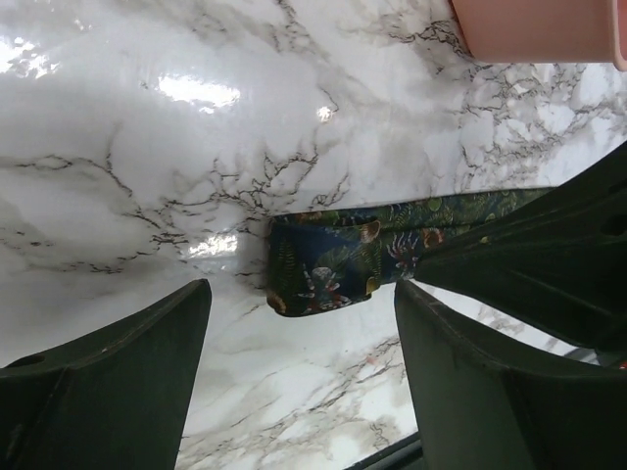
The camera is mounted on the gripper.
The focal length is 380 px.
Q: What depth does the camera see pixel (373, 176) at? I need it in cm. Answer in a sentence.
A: It's roughly 22.4 centimetres from the lens.
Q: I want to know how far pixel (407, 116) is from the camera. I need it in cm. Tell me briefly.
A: Around 22.7 centimetres.
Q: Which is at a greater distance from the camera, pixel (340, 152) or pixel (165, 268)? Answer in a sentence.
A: Pixel (340, 152) is the more distant one.
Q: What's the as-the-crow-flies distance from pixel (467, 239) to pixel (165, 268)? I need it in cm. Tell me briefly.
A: About 13.3 centimetres.
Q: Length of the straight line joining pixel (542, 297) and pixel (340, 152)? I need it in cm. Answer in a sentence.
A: That's roughly 11.8 centimetres.
